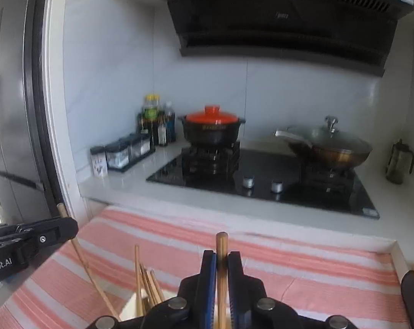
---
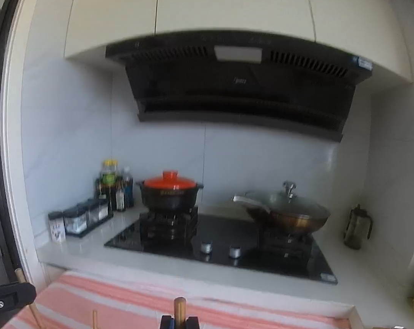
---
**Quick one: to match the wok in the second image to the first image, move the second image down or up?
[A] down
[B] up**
B

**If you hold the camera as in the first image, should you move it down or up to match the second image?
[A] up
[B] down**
A

